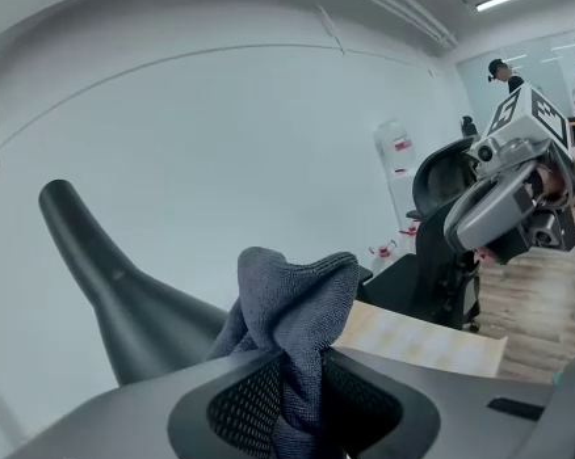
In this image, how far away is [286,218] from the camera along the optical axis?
47.12 inches

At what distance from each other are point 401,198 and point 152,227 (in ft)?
6.145

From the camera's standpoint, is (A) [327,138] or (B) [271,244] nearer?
(B) [271,244]

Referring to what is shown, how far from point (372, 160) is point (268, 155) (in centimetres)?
95.6

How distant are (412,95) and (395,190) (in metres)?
1.622

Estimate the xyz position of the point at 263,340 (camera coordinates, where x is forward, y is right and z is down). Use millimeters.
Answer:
(98, -14, 60)

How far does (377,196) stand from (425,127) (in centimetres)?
161.2

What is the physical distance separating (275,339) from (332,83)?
1865 millimetres

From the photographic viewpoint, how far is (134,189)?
2.699ft

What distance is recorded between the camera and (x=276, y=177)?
3.844ft

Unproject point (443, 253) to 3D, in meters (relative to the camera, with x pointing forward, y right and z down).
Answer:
(0.480, 0.451, 0.063)

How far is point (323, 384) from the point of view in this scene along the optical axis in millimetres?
84

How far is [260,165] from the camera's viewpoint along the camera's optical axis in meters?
1.128

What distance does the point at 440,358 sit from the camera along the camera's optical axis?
27.5 cm

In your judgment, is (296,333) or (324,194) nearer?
(296,333)

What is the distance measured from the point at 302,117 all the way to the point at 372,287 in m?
1.190

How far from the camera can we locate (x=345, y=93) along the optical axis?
4.878 feet

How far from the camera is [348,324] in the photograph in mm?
495

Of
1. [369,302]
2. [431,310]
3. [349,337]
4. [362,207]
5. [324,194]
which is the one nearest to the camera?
[349,337]

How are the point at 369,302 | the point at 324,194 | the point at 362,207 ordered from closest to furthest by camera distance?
the point at 369,302
the point at 324,194
the point at 362,207

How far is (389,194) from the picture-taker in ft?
5.573

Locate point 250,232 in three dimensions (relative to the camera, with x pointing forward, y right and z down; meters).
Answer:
(1.085, -0.206, 0.017)

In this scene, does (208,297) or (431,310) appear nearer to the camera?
(431,310)
